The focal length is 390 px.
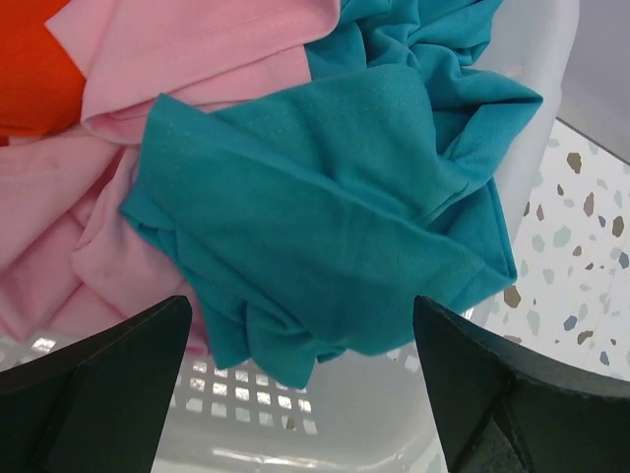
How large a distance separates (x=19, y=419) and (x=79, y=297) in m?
0.11

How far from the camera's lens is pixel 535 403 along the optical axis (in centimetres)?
6.5

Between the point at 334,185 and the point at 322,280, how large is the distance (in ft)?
0.13

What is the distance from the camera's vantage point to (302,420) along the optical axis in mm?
170

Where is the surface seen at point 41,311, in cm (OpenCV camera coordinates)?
(-10.9, 2.8, 14.7)

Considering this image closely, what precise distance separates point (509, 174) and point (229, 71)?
0.14m

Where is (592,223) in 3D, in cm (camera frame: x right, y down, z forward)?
(23.6, -1.4, 33.1)

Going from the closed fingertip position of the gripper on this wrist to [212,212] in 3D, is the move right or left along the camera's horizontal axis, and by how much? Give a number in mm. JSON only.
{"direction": "left", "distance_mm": 35}

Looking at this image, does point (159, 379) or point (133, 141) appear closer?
point (159, 379)

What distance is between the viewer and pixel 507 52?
189mm

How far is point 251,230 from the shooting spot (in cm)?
15.3

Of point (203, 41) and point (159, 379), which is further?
point (203, 41)

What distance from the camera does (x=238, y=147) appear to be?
147 mm

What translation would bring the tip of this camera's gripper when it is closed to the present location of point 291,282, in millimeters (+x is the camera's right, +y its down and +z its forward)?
(-4, -7, 11)

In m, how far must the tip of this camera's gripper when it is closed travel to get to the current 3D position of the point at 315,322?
0.02

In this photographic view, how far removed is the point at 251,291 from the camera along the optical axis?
0.528 ft

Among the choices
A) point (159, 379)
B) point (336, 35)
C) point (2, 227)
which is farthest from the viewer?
point (336, 35)

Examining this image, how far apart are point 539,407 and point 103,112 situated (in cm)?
16.7

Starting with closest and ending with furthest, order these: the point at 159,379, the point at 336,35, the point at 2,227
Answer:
the point at 159,379, the point at 2,227, the point at 336,35

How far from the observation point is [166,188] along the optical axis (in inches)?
5.83

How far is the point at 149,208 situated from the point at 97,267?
0.105ft

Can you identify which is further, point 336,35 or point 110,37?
point 336,35

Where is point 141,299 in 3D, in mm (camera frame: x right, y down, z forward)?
(-77, 25, 163)

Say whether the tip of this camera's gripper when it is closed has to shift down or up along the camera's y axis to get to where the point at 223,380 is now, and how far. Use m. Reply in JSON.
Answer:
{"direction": "down", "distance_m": 0.039}

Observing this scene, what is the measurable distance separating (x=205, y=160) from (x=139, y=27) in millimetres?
65

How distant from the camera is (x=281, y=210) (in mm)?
152

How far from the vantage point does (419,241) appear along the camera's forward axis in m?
0.15
